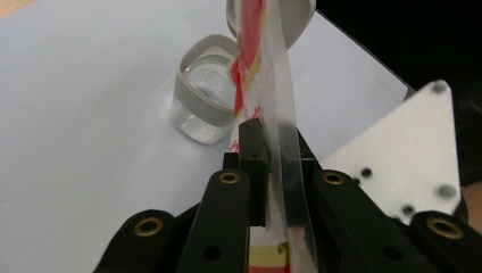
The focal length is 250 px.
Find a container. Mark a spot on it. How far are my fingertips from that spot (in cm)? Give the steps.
Where the fingertips would meet: pixel (263, 141), depth ≈ 11.2 cm
Container: pixel (202, 97), depth ≈ 21.2 cm
Forward = object depth − fingertip depth = 21.2 − 11.2 = 10.0 cm
Right of the fingertips ≈ -4.3 cm
Down from the fingertips ≈ -3.6 cm
Straight-line distance = √(forward² + right² + down²) = √(10.0² + (-4.3)² + (-3.6)²) = 11.5 cm
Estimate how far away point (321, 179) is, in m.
0.076
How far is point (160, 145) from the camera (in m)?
0.289
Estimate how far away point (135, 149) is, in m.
0.279
